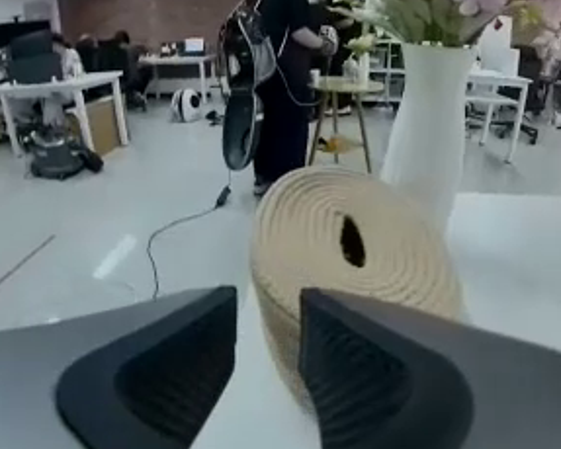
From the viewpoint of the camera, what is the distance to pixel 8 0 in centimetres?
300.3

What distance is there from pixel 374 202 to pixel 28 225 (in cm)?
214.3

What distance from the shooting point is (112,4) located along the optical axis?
372.1cm

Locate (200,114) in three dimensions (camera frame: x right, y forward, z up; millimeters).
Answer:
(-1106, 3739, 1480)

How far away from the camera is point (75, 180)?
6.892 ft

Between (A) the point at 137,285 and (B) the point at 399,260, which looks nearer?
(B) the point at 399,260

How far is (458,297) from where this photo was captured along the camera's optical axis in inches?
7.56

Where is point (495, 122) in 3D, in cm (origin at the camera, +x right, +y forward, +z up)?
(258.4, 293.5, 107.8)

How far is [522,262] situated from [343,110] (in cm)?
382.5

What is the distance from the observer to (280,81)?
56.45 inches

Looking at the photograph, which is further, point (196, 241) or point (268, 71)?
point (196, 241)

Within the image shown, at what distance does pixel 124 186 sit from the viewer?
6.714 feet

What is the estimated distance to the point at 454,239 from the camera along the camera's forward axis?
14.77 inches

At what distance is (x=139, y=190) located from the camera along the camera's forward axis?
2005 millimetres

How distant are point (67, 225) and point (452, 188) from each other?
200.2 centimetres

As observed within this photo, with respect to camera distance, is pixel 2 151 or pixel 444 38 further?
pixel 2 151

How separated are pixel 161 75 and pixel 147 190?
3630 millimetres

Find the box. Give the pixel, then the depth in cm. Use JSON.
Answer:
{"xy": [358, 239], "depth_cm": 25.3}
